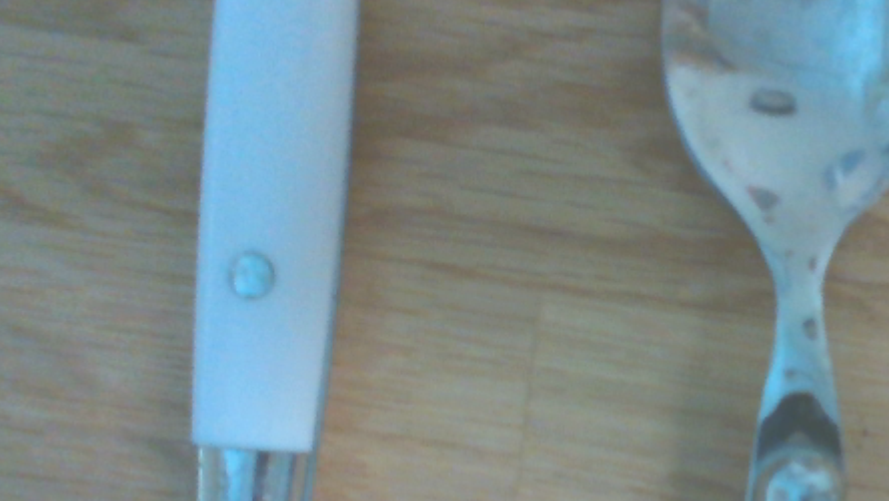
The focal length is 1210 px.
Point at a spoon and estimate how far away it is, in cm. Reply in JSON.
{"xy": [285, 21], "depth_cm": 13.4}
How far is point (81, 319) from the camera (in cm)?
14.6
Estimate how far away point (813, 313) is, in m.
0.14
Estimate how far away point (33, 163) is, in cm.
14.6
